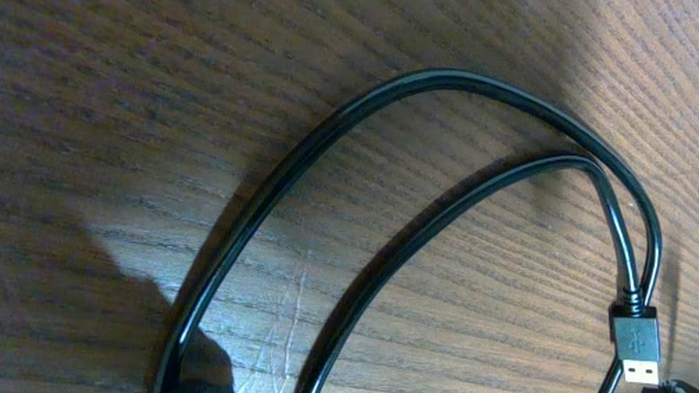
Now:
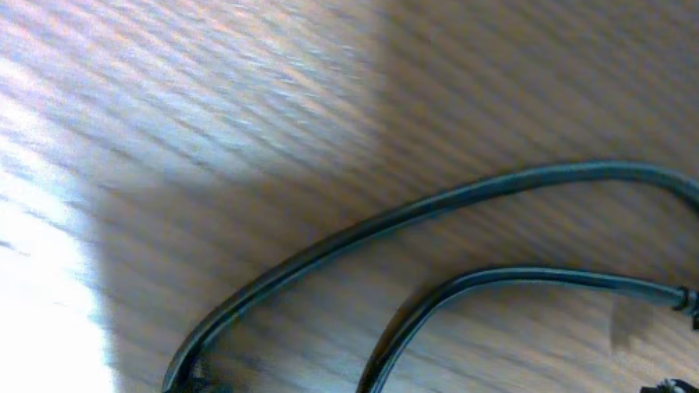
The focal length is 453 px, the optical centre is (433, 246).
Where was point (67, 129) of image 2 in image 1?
out of view
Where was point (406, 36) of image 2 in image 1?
out of view
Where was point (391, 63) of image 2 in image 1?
out of view
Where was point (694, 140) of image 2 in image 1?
out of view
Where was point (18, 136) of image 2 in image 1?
out of view
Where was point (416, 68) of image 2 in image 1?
out of view
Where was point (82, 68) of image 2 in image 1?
out of view
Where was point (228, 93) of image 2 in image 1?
out of view
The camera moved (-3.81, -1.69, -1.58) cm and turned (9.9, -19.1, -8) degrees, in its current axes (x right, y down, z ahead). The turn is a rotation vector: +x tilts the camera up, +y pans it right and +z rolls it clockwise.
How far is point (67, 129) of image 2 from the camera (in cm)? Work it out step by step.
In image 1: out of view, so can't triangulate
Estimated depth ≈ 8.0 cm
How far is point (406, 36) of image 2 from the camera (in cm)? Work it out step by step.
In image 1: out of view, so can't triangulate
Estimated depth ≈ 8.6 cm
